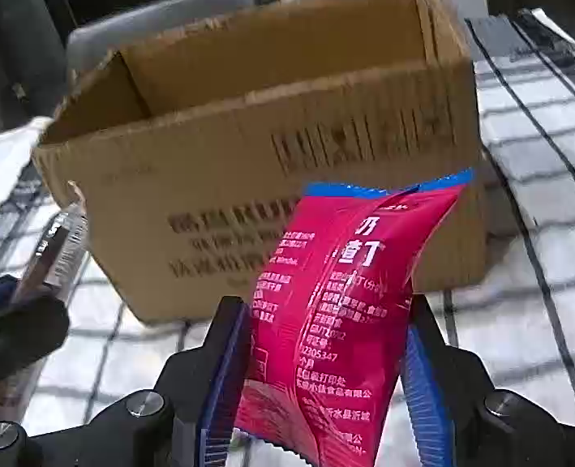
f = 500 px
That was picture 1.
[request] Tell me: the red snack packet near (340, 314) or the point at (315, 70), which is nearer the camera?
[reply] red snack packet near (340, 314)
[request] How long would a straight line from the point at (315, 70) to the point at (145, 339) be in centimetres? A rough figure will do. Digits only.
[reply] 22
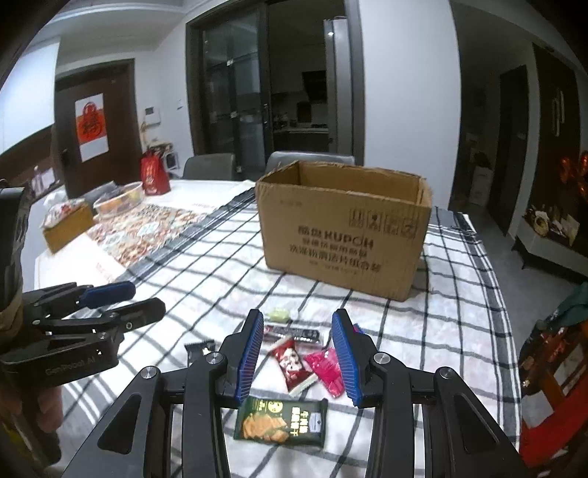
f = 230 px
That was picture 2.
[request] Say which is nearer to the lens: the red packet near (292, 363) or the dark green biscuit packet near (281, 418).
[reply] dark green biscuit packet
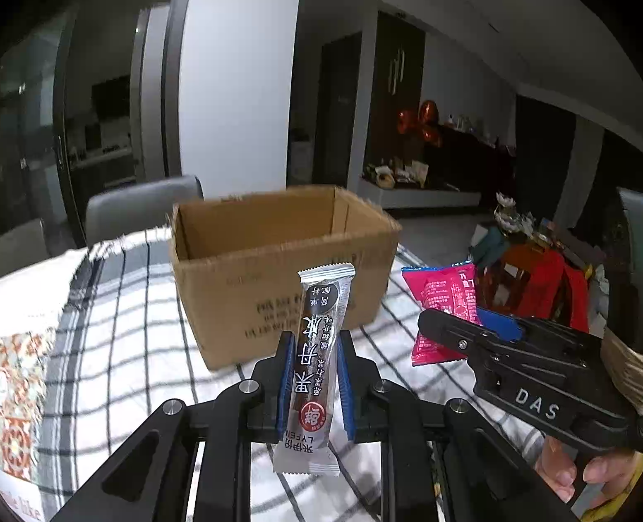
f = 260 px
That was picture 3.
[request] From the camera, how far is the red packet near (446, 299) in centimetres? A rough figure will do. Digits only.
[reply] 15
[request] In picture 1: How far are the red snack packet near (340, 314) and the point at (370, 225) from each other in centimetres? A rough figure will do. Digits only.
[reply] 2
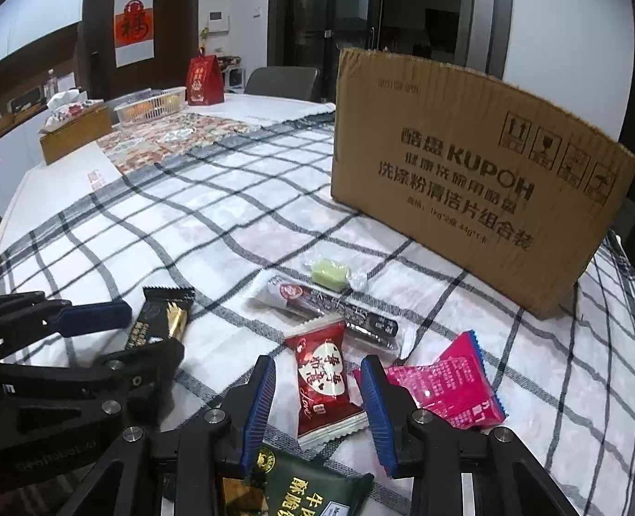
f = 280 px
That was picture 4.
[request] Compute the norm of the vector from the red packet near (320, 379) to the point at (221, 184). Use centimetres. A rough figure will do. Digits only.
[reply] 26
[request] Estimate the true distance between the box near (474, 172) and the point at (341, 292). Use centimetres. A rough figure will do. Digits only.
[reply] 12
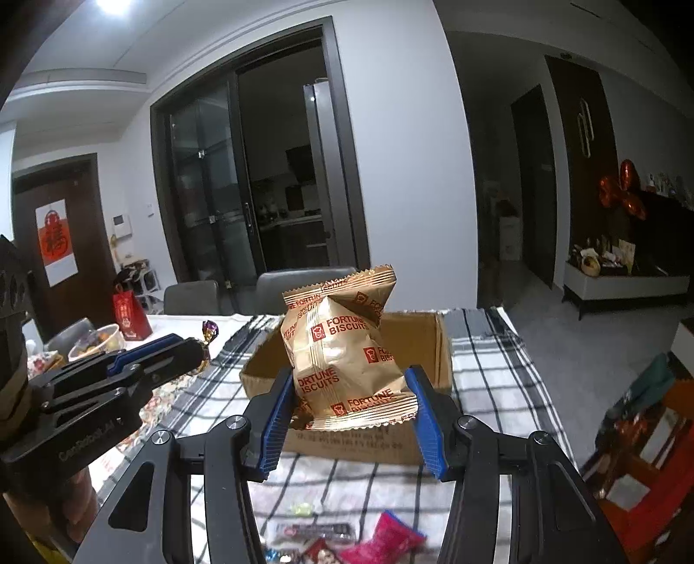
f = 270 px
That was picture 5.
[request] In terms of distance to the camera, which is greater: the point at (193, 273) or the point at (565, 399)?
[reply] point at (193, 273)
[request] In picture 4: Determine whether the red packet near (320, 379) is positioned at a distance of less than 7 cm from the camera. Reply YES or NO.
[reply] NO
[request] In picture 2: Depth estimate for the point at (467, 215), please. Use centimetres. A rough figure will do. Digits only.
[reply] 54
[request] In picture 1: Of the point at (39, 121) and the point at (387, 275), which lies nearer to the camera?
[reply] point at (387, 275)
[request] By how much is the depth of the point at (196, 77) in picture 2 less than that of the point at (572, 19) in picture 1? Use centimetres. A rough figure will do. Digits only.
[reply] 54
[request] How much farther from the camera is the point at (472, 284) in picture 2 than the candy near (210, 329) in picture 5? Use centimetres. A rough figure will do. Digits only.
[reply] 15
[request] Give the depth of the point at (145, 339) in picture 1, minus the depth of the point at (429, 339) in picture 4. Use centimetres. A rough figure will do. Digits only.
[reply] 17
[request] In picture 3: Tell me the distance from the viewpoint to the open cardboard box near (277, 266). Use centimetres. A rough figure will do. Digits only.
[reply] 21
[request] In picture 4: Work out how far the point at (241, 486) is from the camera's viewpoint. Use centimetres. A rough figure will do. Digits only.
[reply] 9
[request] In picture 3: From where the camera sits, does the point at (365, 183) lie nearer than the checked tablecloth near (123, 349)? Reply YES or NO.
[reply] NO
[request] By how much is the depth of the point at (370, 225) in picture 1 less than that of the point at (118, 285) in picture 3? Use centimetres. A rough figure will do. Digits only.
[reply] 25
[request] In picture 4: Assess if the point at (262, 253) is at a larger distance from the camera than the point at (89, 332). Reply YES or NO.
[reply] YES
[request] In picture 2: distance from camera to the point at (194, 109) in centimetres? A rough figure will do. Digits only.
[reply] 173
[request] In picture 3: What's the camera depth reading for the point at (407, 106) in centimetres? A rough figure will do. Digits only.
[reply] 222
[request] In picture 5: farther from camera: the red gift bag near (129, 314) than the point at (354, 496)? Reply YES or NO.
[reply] YES
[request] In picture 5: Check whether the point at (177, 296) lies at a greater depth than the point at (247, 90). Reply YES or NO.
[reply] NO
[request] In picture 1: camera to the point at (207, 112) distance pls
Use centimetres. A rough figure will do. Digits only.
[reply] 22
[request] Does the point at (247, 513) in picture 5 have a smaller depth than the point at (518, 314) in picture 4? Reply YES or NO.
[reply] YES
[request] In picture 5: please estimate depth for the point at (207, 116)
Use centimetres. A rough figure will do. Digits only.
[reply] 136
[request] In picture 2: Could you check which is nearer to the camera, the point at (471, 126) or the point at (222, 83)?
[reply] point at (222, 83)
